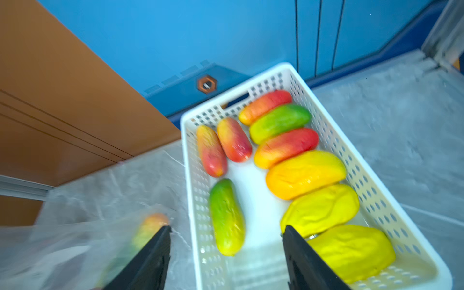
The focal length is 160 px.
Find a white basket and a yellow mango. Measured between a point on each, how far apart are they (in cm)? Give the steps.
White basket: pixel (257, 268), depth ≈ 26.8 cm
Yellow mango: pixel (324, 208), depth ≈ 23.1 cm
Offset across the image ≈ 13.8 cm
Depth offset = 26.8 - 23.1 = 3.7 cm
Distance = √(offset across the image² + depth offset²) = √(13.8² + 3.7²) = 14.3 cm
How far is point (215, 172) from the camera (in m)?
0.334
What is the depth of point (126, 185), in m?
0.466
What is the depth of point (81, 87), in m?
0.320
